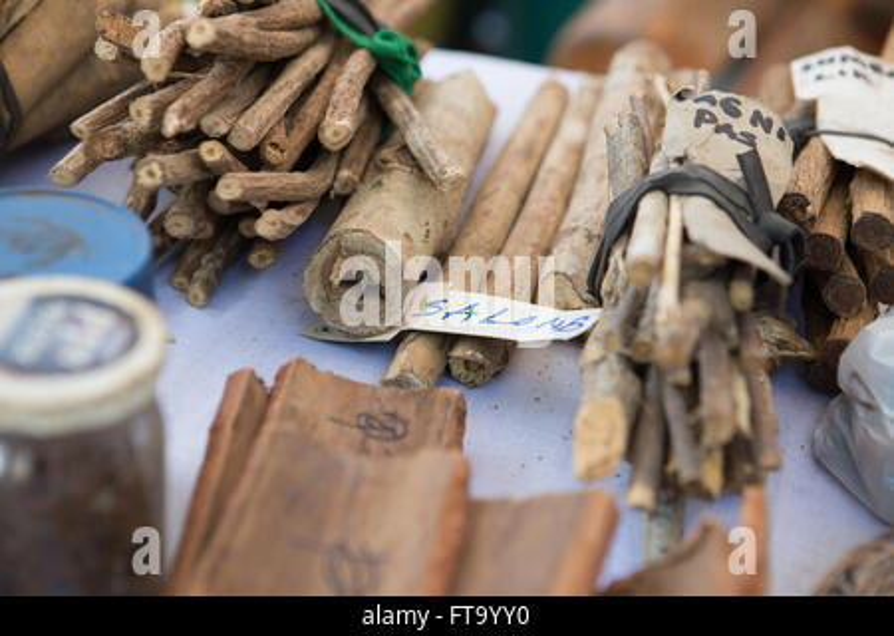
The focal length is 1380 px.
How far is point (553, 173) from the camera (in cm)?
66.5
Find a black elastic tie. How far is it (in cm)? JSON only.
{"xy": [724, 197], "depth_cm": 49.1}
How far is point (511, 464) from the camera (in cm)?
51.5
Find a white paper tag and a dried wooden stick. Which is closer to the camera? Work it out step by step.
White paper tag: at (475, 318), depth ≈ 54.2 cm
Dried wooden stick: at (493, 223), depth ≈ 62.2 cm
Depths: 54.2 < 62.2
Closer: white paper tag
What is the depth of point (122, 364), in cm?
39.3
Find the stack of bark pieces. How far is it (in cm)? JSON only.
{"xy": [368, 499], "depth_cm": 43.7}
